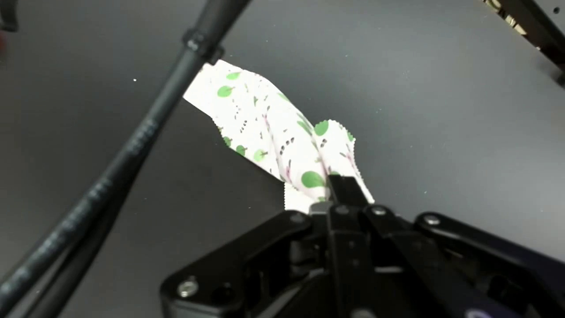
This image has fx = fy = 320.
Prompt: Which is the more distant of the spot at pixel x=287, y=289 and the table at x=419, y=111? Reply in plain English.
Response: The table at x=419, y=111 sits farther back.

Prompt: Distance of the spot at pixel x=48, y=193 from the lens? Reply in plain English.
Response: 384 millimetres.

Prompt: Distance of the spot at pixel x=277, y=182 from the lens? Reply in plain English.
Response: It's roughly 376 millimetres from the lens.

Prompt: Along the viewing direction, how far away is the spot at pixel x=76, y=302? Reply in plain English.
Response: 407 millimetres, roughly.

